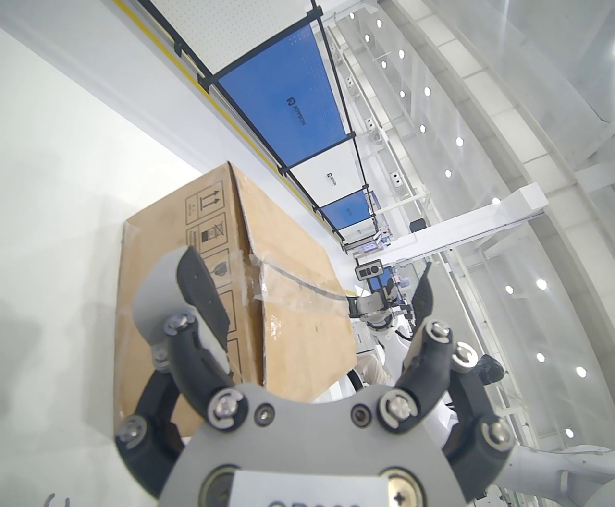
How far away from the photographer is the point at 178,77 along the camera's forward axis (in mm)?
1633

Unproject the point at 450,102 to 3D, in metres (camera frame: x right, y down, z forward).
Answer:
(3.220, -3.515, 5.126)

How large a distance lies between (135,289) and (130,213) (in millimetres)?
118

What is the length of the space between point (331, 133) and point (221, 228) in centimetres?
299.4

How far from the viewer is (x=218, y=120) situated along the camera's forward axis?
200.2 cm

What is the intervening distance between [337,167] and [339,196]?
2.359ft

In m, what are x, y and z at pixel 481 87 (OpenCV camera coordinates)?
(3.500, -3.466, 4.452)

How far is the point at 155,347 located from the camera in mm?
78

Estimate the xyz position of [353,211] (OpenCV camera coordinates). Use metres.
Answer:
(0.826, -0.824, 4.537)

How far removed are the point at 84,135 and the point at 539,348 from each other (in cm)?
744.7

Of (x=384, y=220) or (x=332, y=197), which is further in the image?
(x=384, y=220)

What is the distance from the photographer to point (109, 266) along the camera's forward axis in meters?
0.244

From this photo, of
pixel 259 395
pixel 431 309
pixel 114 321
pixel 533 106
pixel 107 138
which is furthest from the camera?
pixel 533 106

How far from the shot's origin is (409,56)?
5.649 m

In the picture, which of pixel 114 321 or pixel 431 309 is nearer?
pixel 431 309

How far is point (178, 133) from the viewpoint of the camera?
1474 millimetres

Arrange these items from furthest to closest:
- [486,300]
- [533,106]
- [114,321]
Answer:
[486,300], [533,106], [114,321]

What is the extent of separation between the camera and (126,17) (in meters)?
1.268

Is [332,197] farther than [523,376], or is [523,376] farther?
[523,376]

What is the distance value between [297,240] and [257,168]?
236.5 centimetres

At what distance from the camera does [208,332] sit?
0.079m

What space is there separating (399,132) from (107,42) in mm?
6926

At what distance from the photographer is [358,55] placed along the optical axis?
6.377m
